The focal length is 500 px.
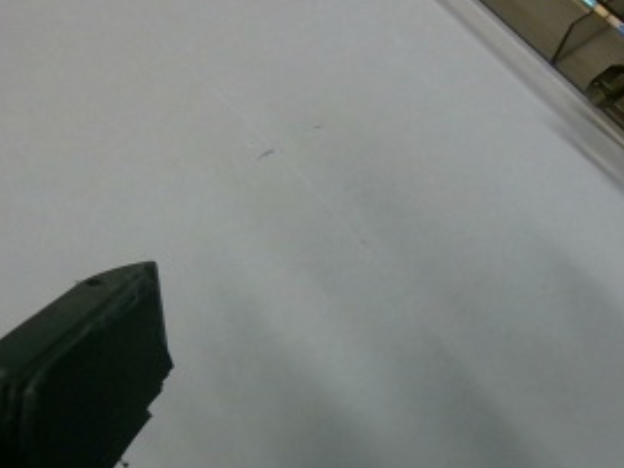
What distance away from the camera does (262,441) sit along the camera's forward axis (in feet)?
0.42

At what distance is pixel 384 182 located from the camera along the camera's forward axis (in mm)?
155

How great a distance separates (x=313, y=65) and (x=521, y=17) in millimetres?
81

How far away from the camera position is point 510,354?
13.2cm

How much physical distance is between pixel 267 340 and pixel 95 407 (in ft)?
0.23

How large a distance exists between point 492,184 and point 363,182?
0.04 m

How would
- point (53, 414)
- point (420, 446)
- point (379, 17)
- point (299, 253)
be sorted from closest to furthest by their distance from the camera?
1. point (53, 414)
2. point (420, 446)
3. point (299, 253)
4. point (379, 17)

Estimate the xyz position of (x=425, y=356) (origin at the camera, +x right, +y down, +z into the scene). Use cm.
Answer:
(3.1, 3.4, 13.3)

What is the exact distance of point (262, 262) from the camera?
0.480 feet

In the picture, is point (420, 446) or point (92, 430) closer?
point (92, 430)

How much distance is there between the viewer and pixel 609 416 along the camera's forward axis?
0.408 feet

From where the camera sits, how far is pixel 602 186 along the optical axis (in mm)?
151

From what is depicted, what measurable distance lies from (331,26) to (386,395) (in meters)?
0.13

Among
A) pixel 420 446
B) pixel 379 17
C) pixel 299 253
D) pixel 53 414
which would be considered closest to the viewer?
pixel 53 414

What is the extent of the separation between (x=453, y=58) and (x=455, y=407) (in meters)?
0.12

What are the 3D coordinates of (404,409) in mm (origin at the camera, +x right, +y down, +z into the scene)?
(25, 46, 128)

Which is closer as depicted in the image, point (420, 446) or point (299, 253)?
point (420, 446)

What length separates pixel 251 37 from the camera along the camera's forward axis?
180 mm

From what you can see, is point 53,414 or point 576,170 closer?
point 53,414

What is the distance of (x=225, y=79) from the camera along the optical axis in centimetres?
17.3

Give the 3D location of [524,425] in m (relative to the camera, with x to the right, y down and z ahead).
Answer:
(0.056, 0.051, 0.125)

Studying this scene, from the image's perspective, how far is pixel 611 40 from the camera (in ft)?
0.57

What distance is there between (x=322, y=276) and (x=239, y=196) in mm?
36
